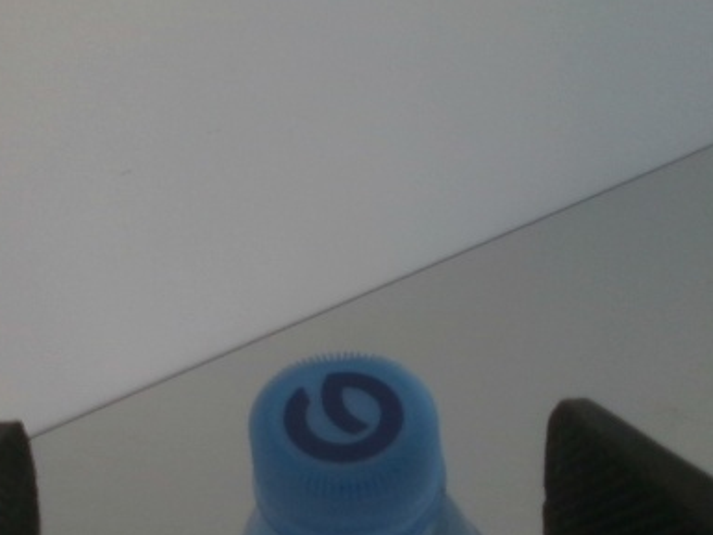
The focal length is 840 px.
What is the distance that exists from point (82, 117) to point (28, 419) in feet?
0.478

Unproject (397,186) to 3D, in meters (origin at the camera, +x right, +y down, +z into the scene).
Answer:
(0.020, -0.040, 0.413)

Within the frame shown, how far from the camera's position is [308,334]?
0.413 metres

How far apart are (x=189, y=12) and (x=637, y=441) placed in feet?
0.825

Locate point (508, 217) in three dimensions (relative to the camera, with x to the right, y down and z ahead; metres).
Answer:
(0.083, -0.028, 0.471)

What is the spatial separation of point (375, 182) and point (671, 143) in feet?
0.705

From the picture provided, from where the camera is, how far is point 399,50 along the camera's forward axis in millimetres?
369

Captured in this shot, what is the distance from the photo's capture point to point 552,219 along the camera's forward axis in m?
0.485

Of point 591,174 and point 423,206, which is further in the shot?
point 591,174

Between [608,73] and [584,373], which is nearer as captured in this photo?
[584,373]

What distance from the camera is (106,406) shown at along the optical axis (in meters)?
0.375

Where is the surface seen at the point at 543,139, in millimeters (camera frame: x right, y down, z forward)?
(98, -67, 453)

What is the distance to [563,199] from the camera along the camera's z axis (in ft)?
1.608

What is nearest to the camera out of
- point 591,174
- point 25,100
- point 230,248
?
point 25,100

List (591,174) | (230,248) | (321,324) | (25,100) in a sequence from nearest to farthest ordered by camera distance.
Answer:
(25,100), (230,248), (321,324), (591,174)

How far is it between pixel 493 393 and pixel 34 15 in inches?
9.50

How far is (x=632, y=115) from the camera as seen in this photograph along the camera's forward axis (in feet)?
1.592

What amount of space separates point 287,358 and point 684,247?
8.58 inches

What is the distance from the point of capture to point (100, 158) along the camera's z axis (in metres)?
0.316

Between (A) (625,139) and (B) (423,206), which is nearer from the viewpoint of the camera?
(B) (423,206)

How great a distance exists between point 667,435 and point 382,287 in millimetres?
152

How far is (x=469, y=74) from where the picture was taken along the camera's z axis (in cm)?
40.0

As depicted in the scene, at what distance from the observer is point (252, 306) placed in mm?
404
